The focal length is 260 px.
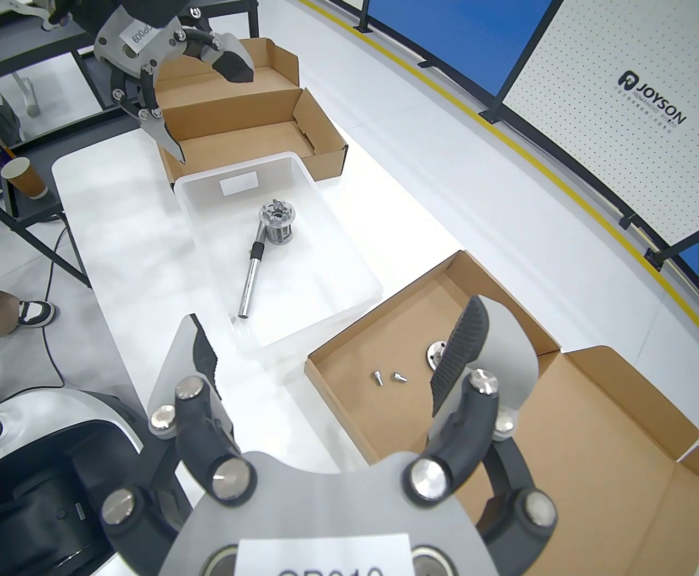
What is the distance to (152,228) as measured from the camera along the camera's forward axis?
439mm

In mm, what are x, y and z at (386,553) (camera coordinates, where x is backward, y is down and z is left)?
(-45, 49, -9)

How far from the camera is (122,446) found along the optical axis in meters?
0.57

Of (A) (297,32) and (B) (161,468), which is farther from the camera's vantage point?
(A) (297,32)

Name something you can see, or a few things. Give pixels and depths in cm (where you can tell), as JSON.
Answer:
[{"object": "round flange", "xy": [434, 349], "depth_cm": 40.0}, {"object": "toothed metal hub", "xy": [278, 219], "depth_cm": 41.7}, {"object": "slim steel rod", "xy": [251, 278], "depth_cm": 41.6}, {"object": "paper cup", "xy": [23, 177]}, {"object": "clear plastic tray", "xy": [333, 256]}]

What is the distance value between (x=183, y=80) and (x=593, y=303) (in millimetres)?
1901

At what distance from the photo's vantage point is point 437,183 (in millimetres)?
1502

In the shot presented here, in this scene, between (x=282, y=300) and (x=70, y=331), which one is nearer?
(x=282, y=300)

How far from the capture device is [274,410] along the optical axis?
343 mm

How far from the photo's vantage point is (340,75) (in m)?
1.89

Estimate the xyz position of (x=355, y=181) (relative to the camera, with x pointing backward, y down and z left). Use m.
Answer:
(-0.552, -0.215, -0.033)

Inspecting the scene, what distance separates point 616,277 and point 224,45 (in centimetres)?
201.9

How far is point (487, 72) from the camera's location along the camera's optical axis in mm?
1689

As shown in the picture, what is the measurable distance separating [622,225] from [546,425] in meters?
2.08

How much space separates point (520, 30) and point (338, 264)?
83.89 inches

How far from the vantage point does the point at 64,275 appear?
992mm

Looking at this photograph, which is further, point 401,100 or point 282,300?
point 401,100

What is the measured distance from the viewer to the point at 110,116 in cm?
108.3
